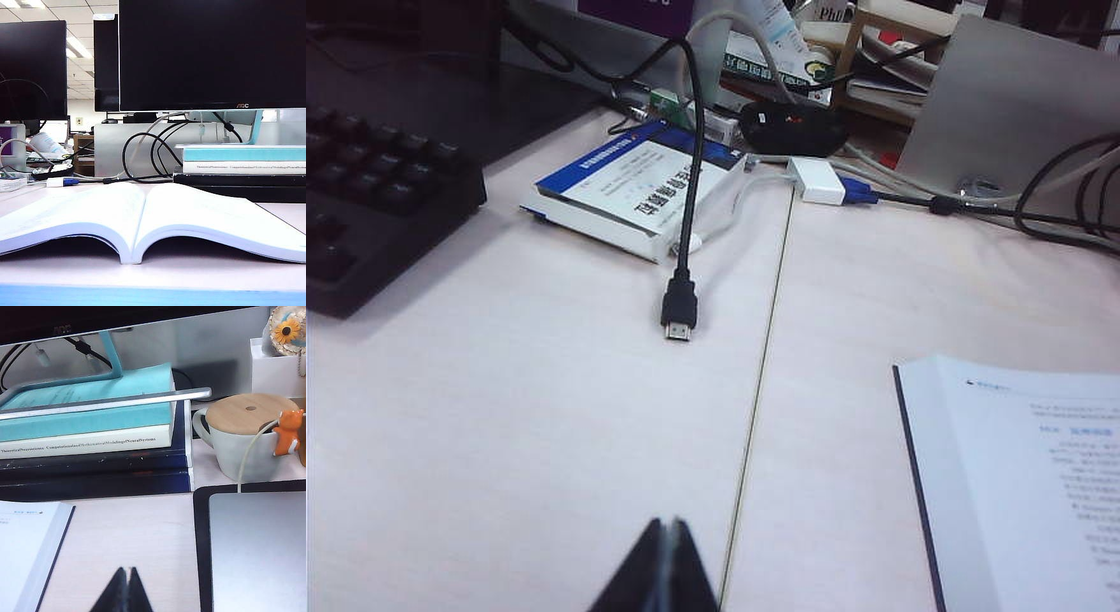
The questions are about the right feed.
Q1. Whether the open book at pixel (1031, 499) is to the gripper's right. Reply YES or NO.
A1. YES

Q2. sideways move needed to align with the blue-and-white booklet at pixel (640, 190)?
A2. left by 54 millimetres

